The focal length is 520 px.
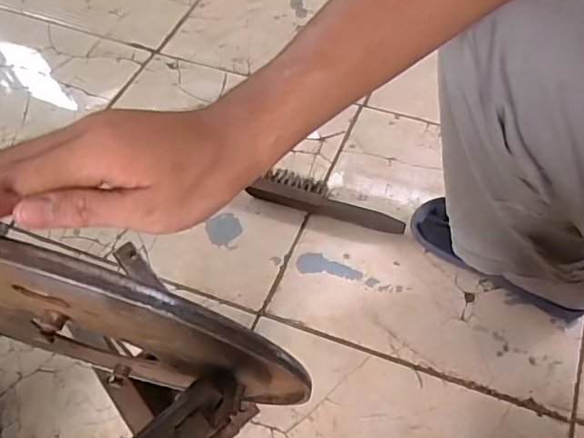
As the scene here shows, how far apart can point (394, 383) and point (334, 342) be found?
0.300ft

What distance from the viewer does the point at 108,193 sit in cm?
26.0

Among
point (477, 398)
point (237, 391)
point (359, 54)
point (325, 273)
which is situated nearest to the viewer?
point (359, 54)

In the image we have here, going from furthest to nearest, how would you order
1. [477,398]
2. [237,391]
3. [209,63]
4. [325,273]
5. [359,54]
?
[209,63]
[325,273]
[477,398]
[237,391]
[359,54]

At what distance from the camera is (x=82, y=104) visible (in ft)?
3.110

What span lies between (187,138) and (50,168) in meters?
0.067

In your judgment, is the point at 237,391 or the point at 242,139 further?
the point at 237,391

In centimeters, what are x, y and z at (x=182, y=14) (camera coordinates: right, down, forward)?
(-21.2, -40.2, 105.5)

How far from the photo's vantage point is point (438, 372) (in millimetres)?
625

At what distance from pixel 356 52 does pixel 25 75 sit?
857 mm

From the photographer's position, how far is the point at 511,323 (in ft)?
2.122

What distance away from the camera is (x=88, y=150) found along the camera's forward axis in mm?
250

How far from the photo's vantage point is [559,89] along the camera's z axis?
12.30 inches

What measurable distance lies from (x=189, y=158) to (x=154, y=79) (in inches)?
29.62

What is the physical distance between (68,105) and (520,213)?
0.799m

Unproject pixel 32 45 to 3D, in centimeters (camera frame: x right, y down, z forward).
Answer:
(-47.1, -31.7, 100.9)

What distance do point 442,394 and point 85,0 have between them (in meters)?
0.989

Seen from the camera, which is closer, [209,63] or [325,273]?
[325,273]

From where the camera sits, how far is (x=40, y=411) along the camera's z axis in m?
0.658

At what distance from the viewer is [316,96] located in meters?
0.291

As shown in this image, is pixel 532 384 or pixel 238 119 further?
pixel 532 384

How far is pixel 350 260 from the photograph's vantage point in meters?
0.722

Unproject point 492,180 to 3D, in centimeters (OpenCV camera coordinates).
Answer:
(17.5, -3.3, 43.4)
